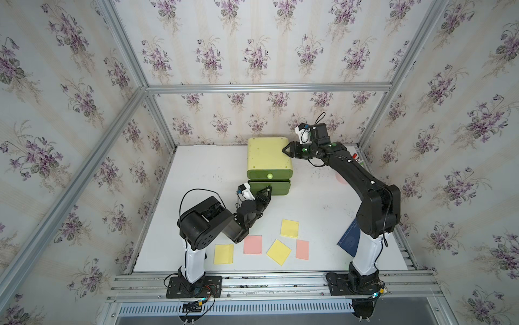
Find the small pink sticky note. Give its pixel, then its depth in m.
(302, 248), 0.851 m
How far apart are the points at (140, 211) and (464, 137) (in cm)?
134.3
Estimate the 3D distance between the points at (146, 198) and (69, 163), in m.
0.427
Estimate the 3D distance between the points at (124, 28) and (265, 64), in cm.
57.6
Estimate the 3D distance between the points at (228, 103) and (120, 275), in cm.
90.6
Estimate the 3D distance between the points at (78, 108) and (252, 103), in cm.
70.4
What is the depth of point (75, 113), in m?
0.622
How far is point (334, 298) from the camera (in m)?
0.734
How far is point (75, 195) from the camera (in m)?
0.569
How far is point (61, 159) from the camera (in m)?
0.574
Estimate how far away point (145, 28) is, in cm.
78.6
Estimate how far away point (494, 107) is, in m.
0.600
